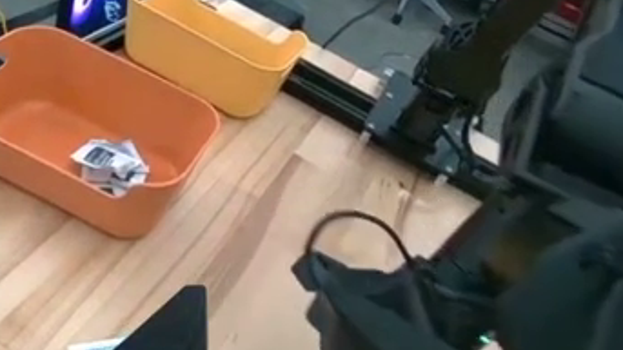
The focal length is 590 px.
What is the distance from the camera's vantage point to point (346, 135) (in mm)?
759

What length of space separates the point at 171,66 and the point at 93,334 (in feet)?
1.178

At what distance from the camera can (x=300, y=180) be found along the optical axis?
64.3 cm

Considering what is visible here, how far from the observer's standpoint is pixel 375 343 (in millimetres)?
81

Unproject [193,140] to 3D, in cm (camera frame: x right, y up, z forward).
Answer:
(-11.1, 3.2, 54.2)

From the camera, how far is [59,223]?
0.453m

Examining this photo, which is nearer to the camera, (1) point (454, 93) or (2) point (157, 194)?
(2) point (157, 194)

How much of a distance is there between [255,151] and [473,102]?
26.1 cm

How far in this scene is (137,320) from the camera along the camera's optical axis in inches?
16.46

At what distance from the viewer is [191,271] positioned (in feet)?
1.568

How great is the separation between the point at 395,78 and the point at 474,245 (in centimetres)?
59.4

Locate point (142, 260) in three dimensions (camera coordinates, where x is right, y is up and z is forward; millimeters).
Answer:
(-138, -70, 465)

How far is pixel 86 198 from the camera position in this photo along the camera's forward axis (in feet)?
1.443

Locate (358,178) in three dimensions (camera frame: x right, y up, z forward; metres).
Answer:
(0.051, -0.005, 0.694)

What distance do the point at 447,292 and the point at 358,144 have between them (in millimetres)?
438

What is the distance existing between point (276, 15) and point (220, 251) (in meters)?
0.985

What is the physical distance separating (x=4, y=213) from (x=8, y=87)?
0.132 meters

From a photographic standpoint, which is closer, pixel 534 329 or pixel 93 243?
pixel 534 329

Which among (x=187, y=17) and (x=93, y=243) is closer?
(x=93, y=243)

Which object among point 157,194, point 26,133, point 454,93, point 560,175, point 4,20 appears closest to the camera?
point 560,175

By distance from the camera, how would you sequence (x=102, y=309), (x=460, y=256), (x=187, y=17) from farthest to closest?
1. (x=187, y=17)
2. (x=102, y=309)
3. (x=460, y=256)

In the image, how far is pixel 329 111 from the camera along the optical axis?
78.0 cm

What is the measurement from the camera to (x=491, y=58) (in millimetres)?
665
